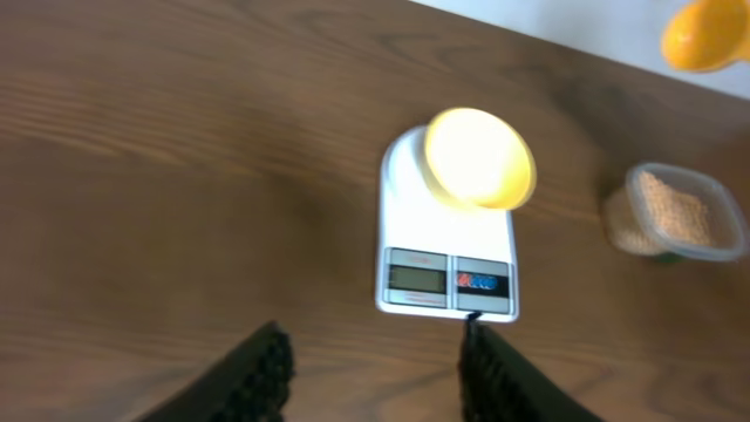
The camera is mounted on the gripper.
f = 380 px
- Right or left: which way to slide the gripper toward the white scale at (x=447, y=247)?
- right
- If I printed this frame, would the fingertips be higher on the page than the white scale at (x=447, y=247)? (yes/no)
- no
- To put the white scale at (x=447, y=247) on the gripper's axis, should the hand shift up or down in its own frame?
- down
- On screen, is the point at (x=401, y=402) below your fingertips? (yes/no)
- yes
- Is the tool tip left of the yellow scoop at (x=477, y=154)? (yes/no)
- yes
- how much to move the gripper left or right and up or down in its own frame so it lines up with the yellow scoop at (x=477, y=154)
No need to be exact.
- right by 11 cm, then down by 6 cm
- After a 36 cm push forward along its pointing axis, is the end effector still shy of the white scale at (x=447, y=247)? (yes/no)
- no
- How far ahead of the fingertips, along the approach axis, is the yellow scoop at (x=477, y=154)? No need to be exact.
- approx. 34 cm
